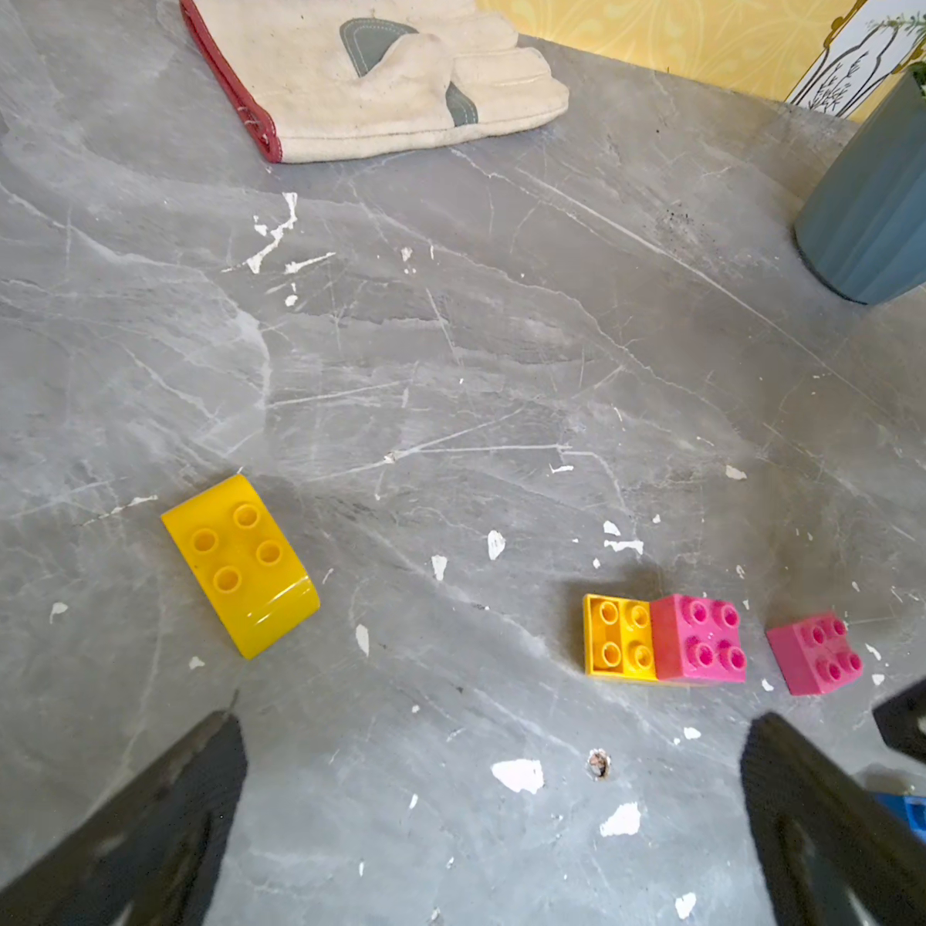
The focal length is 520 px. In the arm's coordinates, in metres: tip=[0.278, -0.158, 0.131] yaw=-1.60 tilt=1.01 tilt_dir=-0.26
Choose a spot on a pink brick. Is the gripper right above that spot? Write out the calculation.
Pink brick: pixel (694, 625)
Spot straight below the gripper: (377, 747)
Gap right in the picture ≈ 0.123 m
Gap up in the picture ≈ 0.042 m
Picture right, in the arm's axes = (cos(yaw), sin(yaw)) = (cos(-1.60), sin(-1.60)) = (-0.029, -1.000)
Picture up, in the arm's axes = (-sin(yaw), cos(yaw)) = (1.000, -0.029)
Move = gap right · picture right + gap up · picture up = 0.123 · (-0.029, -1.000) + 0.042 · (1.000, -0.029) = (0.038, -0.124) m
New position = tip + move = (0.278, -0.158) + (0.038, -0.124) = (0.316, -0.282) m
Length of the move = √(0.038² + (-0.124)²) = 0.130 m
Lined up (within 0.02 m)? 0.130 ≥ 0.02, so no
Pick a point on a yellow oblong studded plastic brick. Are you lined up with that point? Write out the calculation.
Yellow oblong studded plastic brick: pixel (252, 576)
Spot straight below the gripper: (377, 747)
Gap right in the picture ≈ -0.054 m
Gap up in the picture ≈ 0.052 m
Picture right, in the arm's axes = (cos(yaw), sin(yaw)) = (cos(-1.60), sin(-1.60)) = (-0.029, -1.000)
Picture up, in the arm's axes = (-sin(yaw), cos(yaw)) = (1.000, -0.029)
Move = gap right · picture right + gap up · picture up = -0.054 · (-0.029, -1.000) + 0.052 · (1.000, -0.029) = (0.054, 0.052) m
New position = tip + move = (0.278, -0.158) + (0.054, 0.052) = (0.332, -0.106) m
Length of the move = √(0.054² + 0.052²) = 0.075 m
Lined up (within 0.02 m)? 0.075 ≥ 0.02, so no
